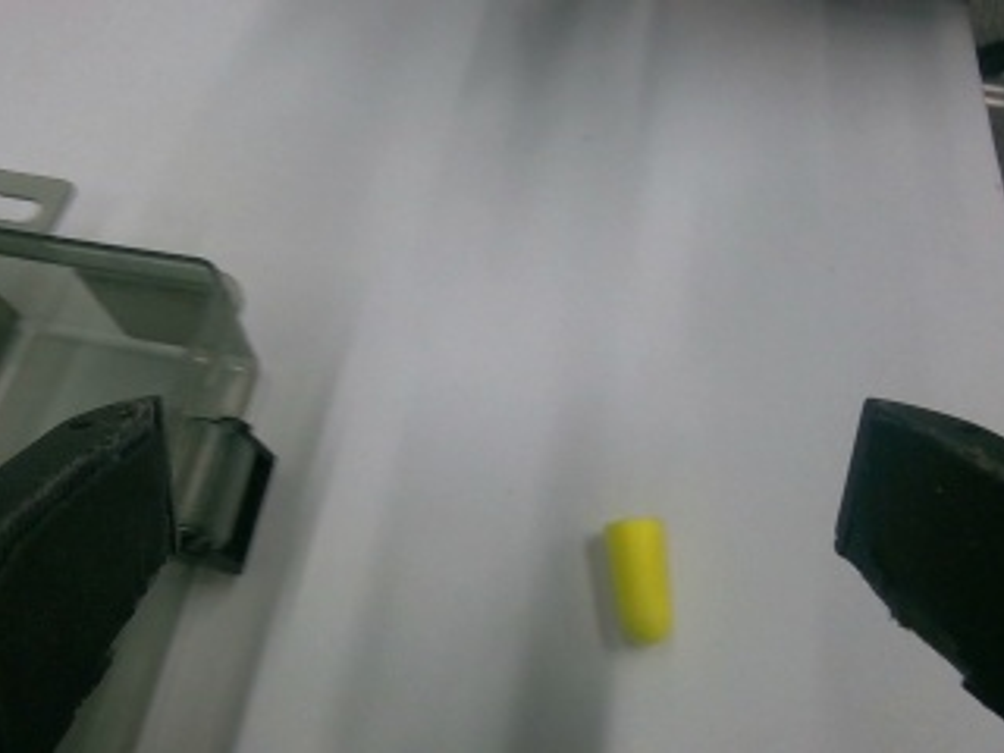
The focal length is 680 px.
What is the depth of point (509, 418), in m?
0.166
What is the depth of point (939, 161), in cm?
20.4
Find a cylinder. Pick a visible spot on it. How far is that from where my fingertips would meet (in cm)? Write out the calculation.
Where the fingertips would meet: at (503, 422), depth ≈ 11.4 cm
Cylinder: at (638, 575), depth ≈ 13.9 cm
Forward = object depth - fingertip depth = 13.9 - 11.4 = 2.5 cm
Right of the fingertips ≈ 3.0 cm
Down from the fingertips ≈ 3.3 cm
Straight-line distance = √(forward² + right² + down²) = √(2.5² + 3.0² + 3.3²) = 5.1 cm
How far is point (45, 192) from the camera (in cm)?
14.8
